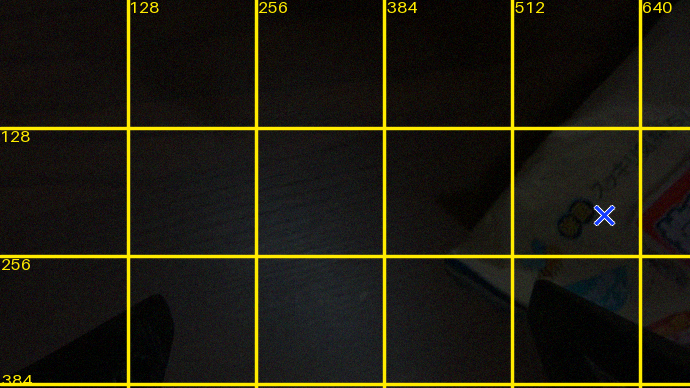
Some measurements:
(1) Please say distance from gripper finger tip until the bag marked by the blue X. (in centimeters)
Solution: 13.1 centimetres
